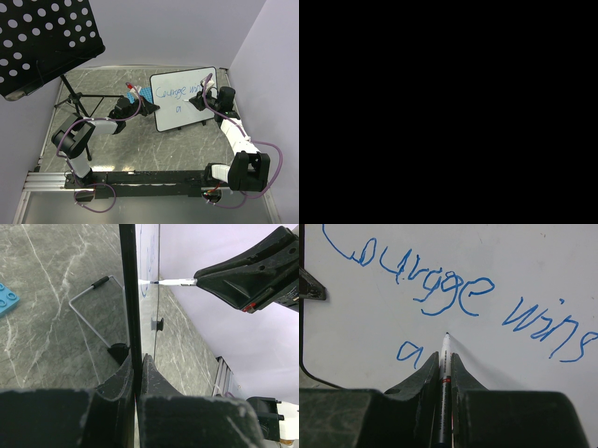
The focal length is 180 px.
### I wonder if the blue brick at x=7, y=298 is further away from the camera than the point at x=98, y=416.
(A) Yes (B) No
A

### What is the distance between the camera and the marker at x=170, y=282?
(A) 34 mm (B) 66 mm (C) 254 mm (D) 130 mm
C

### What's the range from the camera to the point at x=93, y=436?
(A) 38 mm (B) 65 mm
A

